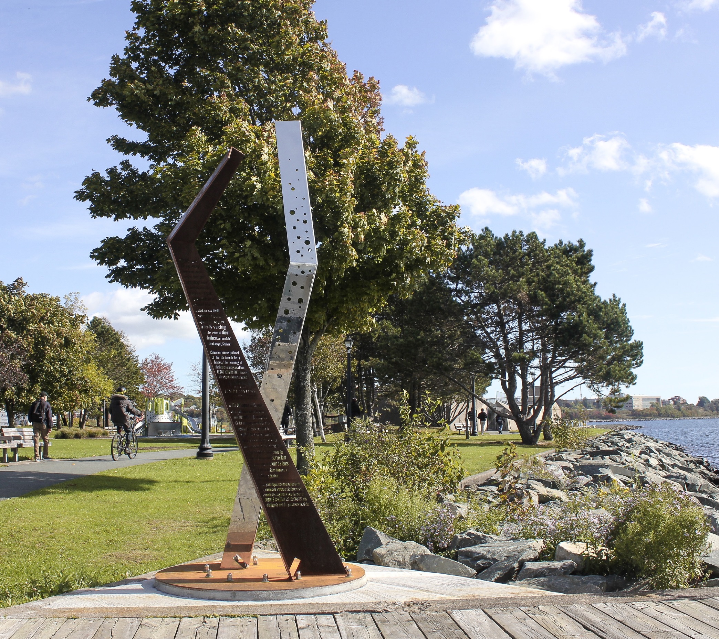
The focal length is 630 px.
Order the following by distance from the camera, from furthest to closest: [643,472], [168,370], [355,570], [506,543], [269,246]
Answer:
[168,370], [643,472], [269,246], [506,543], [355,570]

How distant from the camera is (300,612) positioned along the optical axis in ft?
12.6

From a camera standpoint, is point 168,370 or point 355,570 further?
point 168,370

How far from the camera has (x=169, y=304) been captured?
12.9m

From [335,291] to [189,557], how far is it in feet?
22.5

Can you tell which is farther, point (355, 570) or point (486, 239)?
point (486, 239)

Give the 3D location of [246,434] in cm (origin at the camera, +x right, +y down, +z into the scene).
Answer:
(-87, 89, 488)

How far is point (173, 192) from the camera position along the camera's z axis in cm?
1163

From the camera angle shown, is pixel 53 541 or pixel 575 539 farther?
pixel 53 541

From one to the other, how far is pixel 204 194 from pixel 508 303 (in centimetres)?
2618

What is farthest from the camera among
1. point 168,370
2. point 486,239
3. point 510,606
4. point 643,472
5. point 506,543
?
point 168,370

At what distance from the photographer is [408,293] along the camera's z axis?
13.0 metres

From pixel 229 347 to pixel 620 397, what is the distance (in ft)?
98.6

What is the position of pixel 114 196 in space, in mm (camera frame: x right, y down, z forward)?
(-5099, -2559, 13156)

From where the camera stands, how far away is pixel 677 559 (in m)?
4.57

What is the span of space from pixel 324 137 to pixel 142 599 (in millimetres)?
9676

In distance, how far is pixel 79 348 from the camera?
33.8m

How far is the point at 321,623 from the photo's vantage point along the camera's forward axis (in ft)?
12.0

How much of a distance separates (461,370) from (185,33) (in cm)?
2190

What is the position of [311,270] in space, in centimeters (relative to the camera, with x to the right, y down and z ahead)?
(-41, -41, 532)

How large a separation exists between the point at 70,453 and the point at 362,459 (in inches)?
581

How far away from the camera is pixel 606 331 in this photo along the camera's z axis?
29375mm

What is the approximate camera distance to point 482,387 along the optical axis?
124 feet
